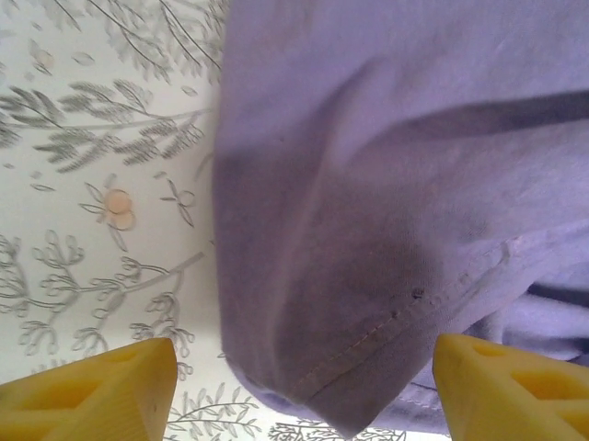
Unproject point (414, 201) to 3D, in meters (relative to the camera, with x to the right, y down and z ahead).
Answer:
(0.040, -0.007, 0.122)

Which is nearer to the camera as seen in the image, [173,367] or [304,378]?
[173,367]

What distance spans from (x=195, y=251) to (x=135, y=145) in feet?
0.165

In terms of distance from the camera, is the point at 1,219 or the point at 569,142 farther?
the point at 1,219

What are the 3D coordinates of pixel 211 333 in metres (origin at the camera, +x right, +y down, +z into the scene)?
(-0.036, 0.046, 0.147)

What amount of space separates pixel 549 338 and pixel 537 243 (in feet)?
0.139

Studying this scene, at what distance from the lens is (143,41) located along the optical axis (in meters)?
0.146

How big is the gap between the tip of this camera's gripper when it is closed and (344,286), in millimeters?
34

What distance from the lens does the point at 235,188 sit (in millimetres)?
141

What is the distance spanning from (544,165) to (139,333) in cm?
16.6

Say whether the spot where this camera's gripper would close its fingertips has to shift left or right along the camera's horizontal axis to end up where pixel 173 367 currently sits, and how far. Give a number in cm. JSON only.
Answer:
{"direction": "left", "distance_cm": 3.4}

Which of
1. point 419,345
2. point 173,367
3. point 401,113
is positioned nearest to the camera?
point 173,367

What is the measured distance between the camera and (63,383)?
0.072m

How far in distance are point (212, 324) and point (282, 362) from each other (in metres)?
0.040

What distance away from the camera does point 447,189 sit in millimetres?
122

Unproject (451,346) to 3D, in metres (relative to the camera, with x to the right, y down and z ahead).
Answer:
(0.036, 0.030, 0.084)

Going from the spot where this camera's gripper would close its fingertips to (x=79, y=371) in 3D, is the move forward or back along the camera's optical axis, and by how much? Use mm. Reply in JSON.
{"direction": "back", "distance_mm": 20}

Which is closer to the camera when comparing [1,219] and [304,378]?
[304,378]

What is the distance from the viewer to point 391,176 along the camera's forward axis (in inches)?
5.00

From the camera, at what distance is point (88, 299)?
15.0 centimetres

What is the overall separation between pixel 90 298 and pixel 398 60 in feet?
0.521

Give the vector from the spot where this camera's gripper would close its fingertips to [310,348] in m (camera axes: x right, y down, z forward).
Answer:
(0.003, 0.008, 0.026)

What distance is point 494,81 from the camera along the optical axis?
0.451 feet

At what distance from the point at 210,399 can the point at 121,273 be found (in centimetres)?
6.4

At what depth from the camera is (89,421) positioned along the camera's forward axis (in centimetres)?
5.9

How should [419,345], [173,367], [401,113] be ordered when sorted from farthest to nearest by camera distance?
1. [401,113]
2. [419,345]
3. [173,367]

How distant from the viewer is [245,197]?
0.462 feet
